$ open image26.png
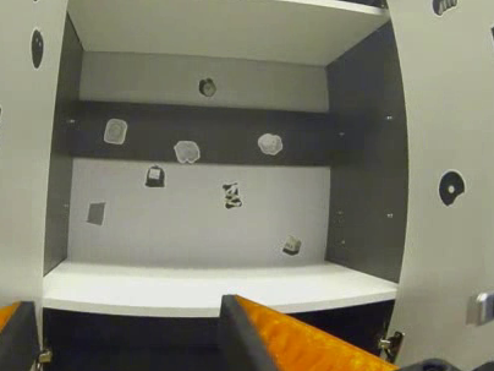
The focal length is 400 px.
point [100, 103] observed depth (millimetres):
660
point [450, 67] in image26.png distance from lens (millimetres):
405
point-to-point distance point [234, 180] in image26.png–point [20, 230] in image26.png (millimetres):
460
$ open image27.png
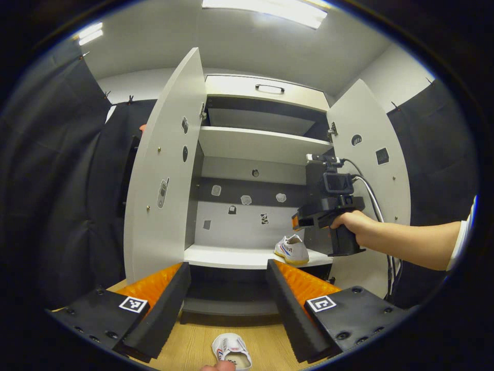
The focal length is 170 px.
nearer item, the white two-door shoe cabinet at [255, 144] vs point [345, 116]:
point [345, 116]
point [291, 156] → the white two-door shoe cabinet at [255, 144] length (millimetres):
179
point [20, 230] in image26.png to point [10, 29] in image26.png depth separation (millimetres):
72
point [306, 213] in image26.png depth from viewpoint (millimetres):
763
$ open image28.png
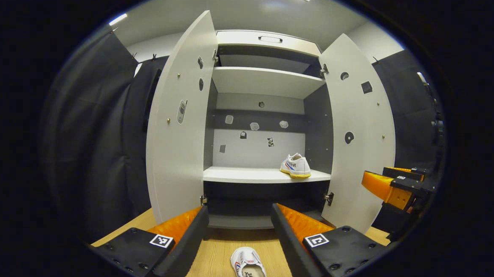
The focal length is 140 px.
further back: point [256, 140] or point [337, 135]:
point [256, 140]
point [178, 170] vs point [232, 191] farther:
point [232, 191]
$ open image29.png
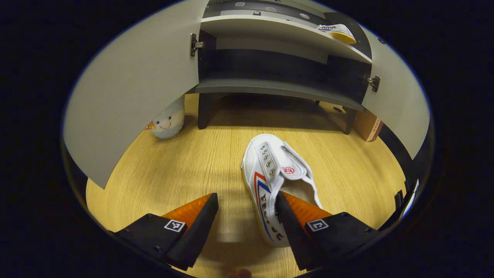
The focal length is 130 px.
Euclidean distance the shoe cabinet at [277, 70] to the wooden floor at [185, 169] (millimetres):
525
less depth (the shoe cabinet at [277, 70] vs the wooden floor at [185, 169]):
wooden floor
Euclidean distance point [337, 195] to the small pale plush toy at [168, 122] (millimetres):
423
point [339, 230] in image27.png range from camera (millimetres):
247
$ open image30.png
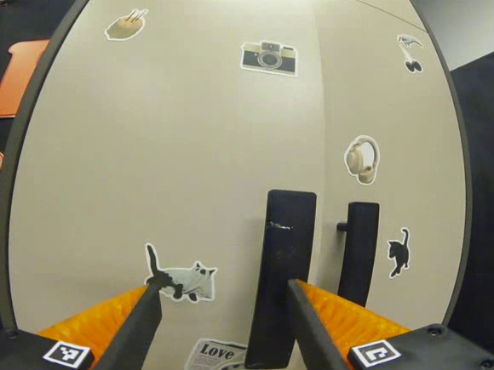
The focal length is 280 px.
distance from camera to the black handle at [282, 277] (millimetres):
155
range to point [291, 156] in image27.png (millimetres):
668
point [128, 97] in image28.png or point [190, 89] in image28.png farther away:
point [128, 97] in image28.png
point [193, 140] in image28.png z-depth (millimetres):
316
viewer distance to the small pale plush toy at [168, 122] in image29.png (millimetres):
245
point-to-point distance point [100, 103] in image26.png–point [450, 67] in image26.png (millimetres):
578
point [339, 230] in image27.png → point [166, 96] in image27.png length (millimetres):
382
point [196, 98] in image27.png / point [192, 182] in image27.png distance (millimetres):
308
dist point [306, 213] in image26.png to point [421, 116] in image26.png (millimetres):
348
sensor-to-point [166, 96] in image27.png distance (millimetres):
203
